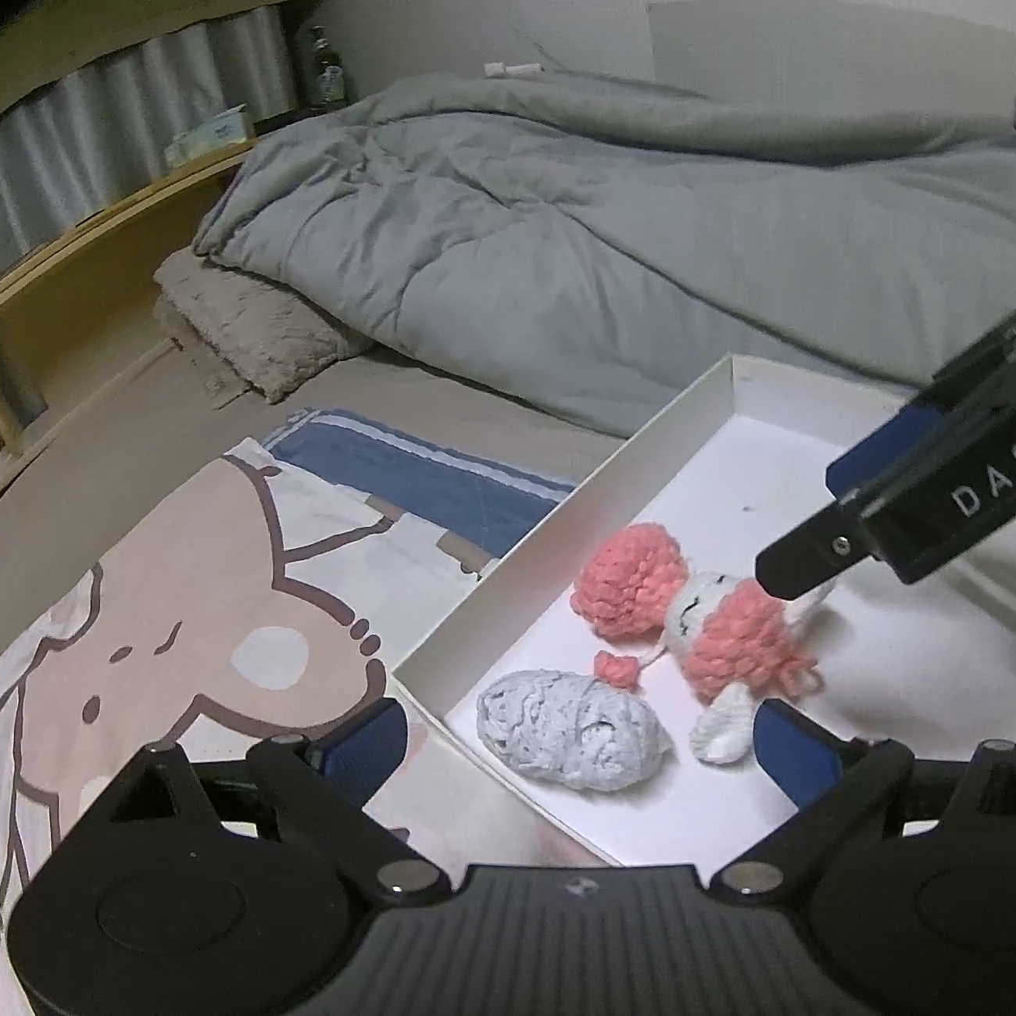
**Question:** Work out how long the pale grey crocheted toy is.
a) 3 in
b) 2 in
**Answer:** a

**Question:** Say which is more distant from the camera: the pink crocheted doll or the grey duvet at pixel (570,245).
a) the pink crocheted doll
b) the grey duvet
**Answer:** b

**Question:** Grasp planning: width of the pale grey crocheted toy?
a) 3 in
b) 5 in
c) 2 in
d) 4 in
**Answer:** c

